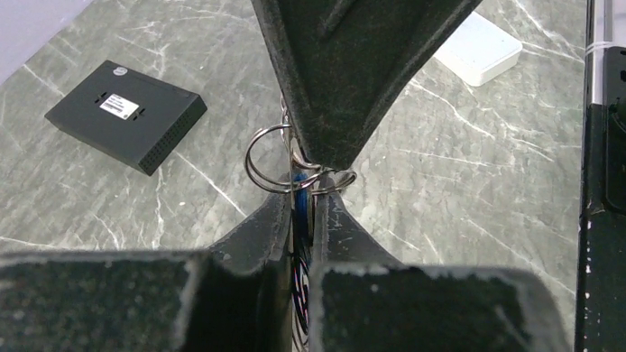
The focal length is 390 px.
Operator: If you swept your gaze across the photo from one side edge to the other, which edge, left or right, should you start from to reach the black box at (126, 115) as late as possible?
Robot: right
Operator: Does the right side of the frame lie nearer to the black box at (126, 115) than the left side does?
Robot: no
